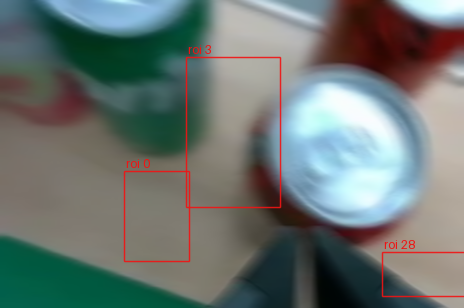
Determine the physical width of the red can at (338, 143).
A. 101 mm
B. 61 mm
B.
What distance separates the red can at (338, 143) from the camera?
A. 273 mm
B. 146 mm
B.
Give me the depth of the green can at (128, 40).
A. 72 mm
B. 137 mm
B.
